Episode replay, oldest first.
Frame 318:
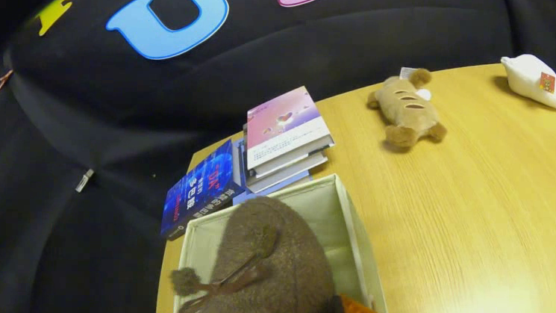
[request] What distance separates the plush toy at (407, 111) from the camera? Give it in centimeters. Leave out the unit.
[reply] 40.1
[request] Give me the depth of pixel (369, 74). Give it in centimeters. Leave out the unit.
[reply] 67.3
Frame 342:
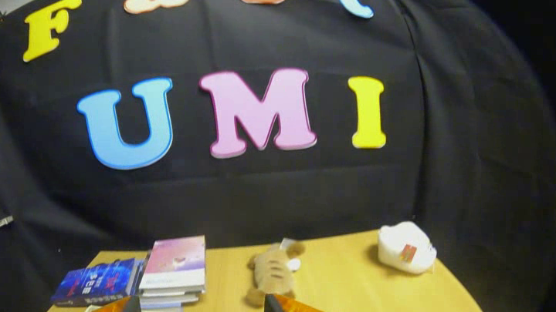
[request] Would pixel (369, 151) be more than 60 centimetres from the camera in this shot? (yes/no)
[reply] Yes
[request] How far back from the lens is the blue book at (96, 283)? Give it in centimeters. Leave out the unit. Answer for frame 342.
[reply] 46.2
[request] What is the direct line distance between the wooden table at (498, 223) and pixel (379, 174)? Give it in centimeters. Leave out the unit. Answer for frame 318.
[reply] 22.9
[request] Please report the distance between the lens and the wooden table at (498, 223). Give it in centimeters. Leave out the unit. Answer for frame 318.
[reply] 22.8
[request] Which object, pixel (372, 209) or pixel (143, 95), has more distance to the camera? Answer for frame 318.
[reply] pixel (143, 95)
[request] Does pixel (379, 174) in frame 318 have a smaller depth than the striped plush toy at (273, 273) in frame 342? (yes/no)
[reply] Yes
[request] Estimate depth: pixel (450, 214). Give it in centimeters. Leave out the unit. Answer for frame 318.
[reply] 28.4
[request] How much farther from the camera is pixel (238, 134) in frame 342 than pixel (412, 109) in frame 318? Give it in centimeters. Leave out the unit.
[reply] 39.0
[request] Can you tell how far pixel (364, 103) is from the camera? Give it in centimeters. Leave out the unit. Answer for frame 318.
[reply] 59.0
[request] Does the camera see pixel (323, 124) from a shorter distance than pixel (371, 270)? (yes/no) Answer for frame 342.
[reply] No
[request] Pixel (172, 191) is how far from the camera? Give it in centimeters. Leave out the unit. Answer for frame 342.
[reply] 76.6
